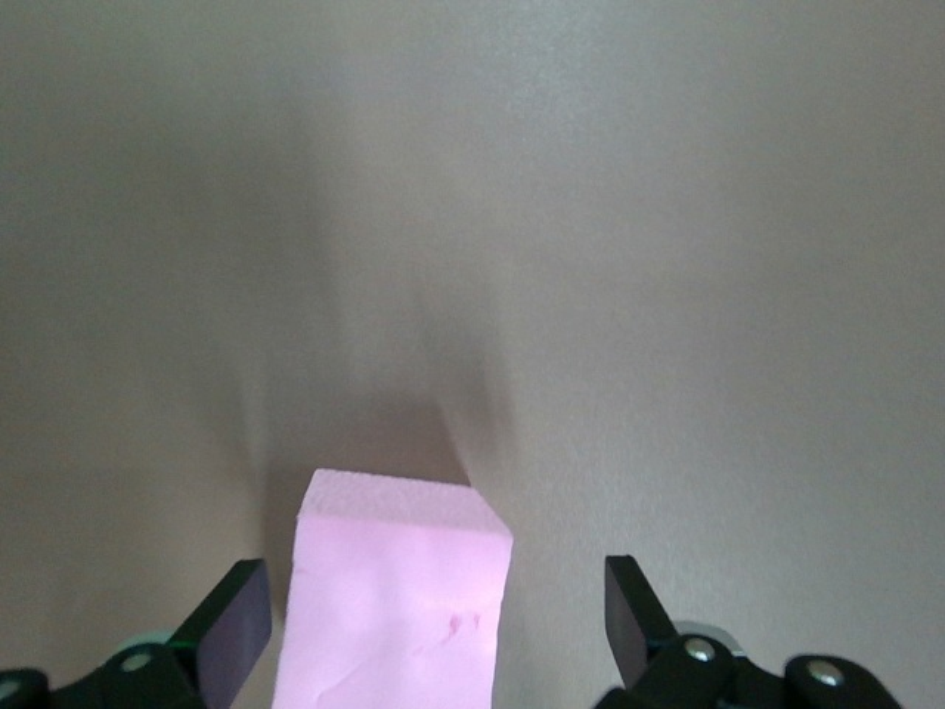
Query: Check the distance from my fingertips to the pink block at (402, 560). Measure in mm. Format: JSON
Result: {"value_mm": 12}
